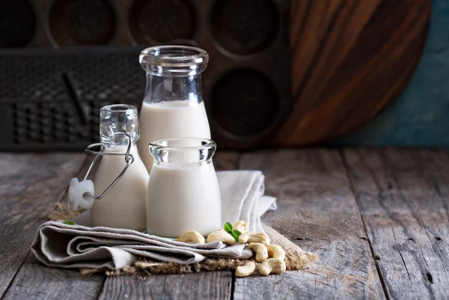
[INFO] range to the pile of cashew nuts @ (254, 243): 96 cm.
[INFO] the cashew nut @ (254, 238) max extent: 3 cm.
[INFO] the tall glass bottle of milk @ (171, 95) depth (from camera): 102 cm.
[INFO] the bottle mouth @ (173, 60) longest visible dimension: 7 cm.
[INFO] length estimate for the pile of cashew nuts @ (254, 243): 9 cm.
